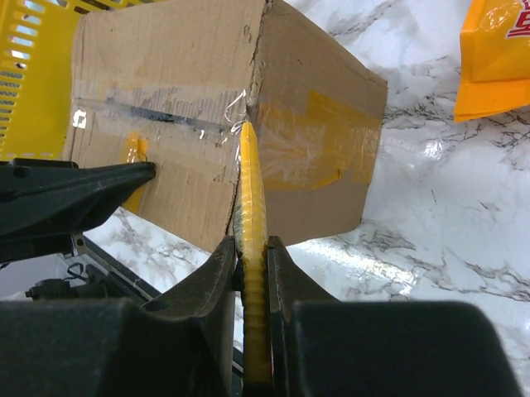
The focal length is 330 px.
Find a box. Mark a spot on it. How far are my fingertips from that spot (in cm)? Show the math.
Where the fingertips would meet: at (253, 243), depth ~ 14.9 cm
Box: at (170, 74), depth ~ 21.9 cm
Forward = object depth - fingertip depth = 21.9 - 14.9 = 7.0 cm
Right of the fingertips ~ -6.0 cm
Down from the fingertips ~ -10.5 cm
Total distance = sqrt(forward**2 + right**2 + down**2) = sqrt(7.0**2 + (-6.0)**2 + (-10.5)**2) = 14.0 cm
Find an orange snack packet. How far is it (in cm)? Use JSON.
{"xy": [495, 31], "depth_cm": 19.0}
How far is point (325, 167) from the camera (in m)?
0.24
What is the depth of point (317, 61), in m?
0.20
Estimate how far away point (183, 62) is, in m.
0.21
